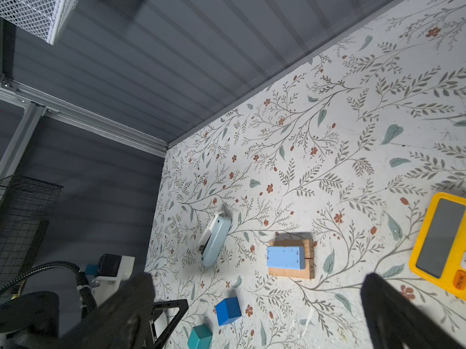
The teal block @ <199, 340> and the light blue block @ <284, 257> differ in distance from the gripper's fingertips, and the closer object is the light blue block.
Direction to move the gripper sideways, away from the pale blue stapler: right.
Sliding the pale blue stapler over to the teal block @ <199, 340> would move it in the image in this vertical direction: down.
